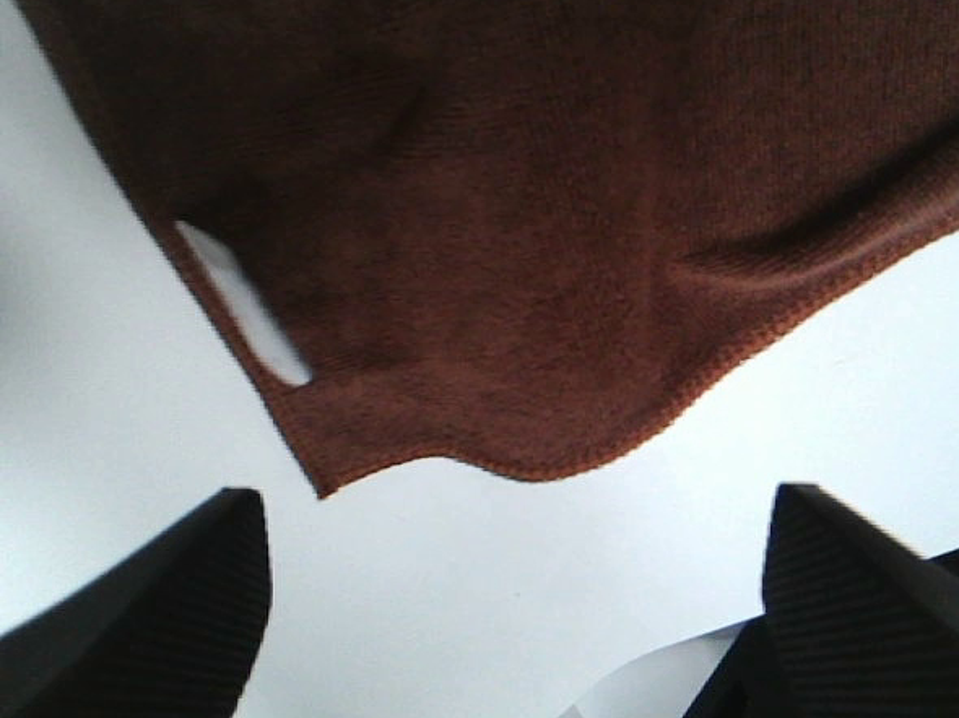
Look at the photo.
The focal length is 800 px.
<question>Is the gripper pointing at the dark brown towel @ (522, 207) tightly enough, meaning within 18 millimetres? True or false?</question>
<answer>False</answer>
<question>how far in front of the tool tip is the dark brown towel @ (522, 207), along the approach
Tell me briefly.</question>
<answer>42 millimetres from the fingertips.</answer>
